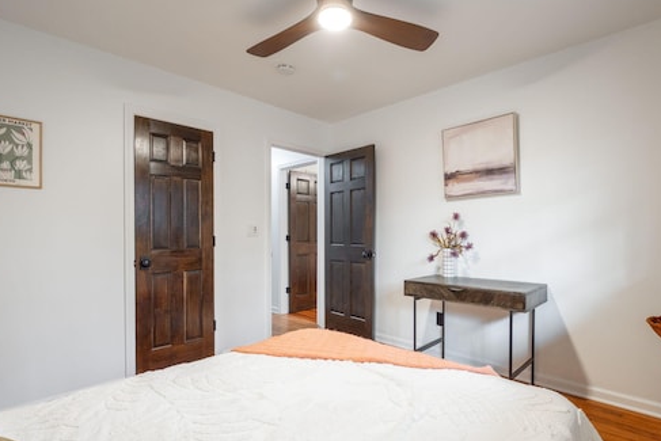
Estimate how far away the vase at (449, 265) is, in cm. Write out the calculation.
Opposite edges: (449, 250), (449, 277)
Physical size ~ 23.7 cm
Apparent size = 277 - 250 = 27 px
Focal length ~ 360 px
Distance = focal length * physical size / apparent size = 360 * 23.7 / 27 = 316.0 cm
